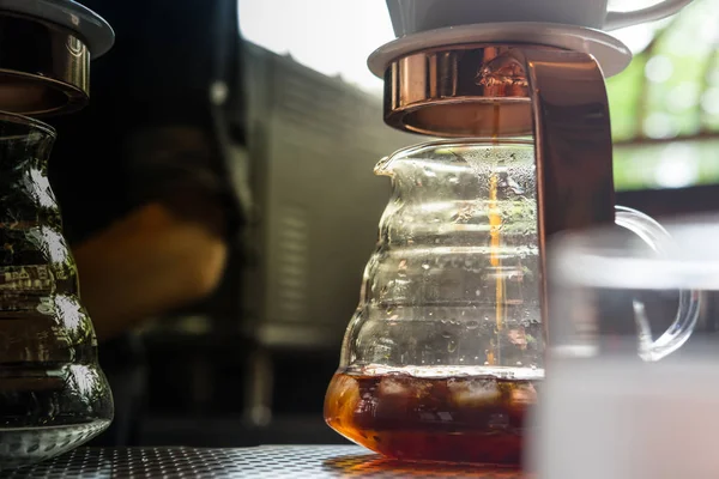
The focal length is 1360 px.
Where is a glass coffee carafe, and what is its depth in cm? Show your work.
Location: (458, 308)
Edge pixels: (415, 459), (505, 139)
Size in pixels = √((505 - 415)² + (459 - 139)²) = 332 px
Actual size ≈ 12.3 cm
Depth = focal length × actual size / size in pixels = 1360 × 12.3 / 332 = 50.4 cm
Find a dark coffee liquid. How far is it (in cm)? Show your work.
Location: (433, 416)
Edge pixels: (325, 408), (524, 423)
Size in pixels = √((524 - 325)² + (423 - 408)²) = 200 px
Actual size ≈ 6.9 cm
Depth = focal length × actual size / size in pixels = 1360 × 6.9 / 200 = 46.9 cm
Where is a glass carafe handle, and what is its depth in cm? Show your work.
Location: (686, 296)
Edge pixels: (640, 212), (672, 351)
Size in pixels = √((672 - 640)² + (351 - 212)²) = 143 px
Actual size ≈ 4.7 cm
Depth = focal length × actual size / size in pixels = 1360 × 4.7 / 143 = 44.7 cm
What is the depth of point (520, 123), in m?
0.52
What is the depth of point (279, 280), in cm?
60.6
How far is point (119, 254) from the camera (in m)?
0.57
